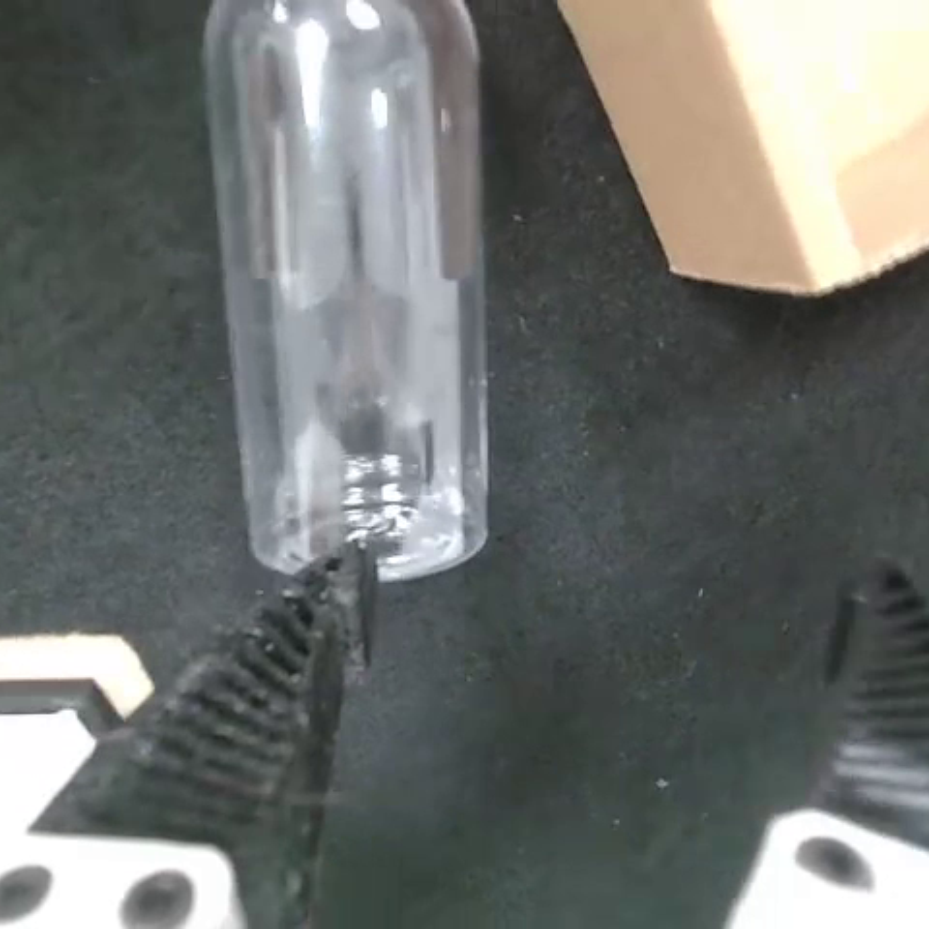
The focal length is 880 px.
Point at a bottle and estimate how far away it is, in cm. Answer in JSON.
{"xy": [341, 101], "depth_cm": 13.0}
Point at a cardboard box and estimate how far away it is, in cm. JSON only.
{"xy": [809, 140], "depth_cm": 12.2}
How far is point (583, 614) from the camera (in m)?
0.199
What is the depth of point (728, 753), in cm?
21.5
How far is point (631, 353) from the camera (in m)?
0.185
